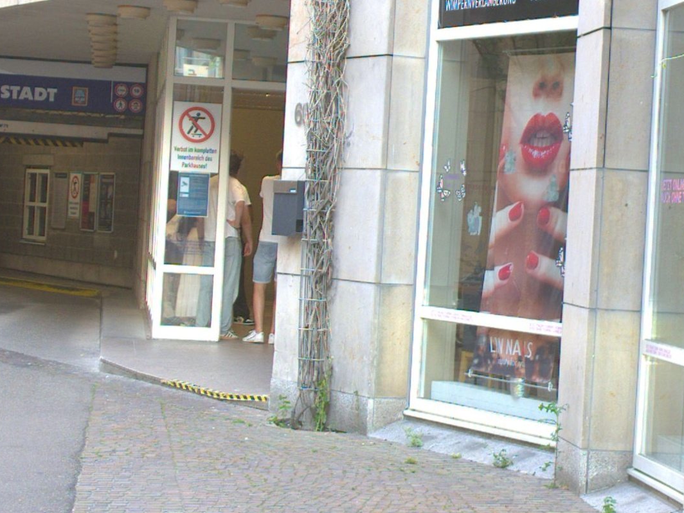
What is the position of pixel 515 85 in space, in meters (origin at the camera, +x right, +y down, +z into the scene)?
(1.30, -1.27, 16.37)

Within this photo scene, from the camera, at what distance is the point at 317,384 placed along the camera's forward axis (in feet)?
49.0

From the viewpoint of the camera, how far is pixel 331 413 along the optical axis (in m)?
14.9

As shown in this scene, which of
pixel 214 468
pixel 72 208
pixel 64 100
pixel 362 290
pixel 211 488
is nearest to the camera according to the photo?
pixel 211 488

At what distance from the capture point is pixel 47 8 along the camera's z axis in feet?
69.3

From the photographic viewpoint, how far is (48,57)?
2871 centimetres

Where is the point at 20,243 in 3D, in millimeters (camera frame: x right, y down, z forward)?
(-5355, -218, 36848)

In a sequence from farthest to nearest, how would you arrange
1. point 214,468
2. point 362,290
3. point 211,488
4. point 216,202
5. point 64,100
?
point 64,100
point 216,202
point 362,290
point 214,468
point 211,488

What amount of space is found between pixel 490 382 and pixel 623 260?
4690 millimetres

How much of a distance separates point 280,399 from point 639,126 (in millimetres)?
4931

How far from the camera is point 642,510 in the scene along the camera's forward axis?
438 inches

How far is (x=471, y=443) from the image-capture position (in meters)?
13.9

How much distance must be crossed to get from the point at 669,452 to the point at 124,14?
1091 centimetres

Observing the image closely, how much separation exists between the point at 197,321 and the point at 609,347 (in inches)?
390

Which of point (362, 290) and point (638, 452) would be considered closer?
point (638, 452)

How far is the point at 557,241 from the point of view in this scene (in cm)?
1339

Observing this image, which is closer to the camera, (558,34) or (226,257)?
(558,34)

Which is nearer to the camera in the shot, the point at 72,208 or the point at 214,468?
the point at 214,468

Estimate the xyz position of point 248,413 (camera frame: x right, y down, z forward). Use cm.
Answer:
(-66, 111, 1570)

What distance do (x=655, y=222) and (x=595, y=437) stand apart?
3.90 ft

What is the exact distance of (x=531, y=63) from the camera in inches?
643

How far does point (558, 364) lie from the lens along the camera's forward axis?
524 inches

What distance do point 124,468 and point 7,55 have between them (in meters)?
17.0
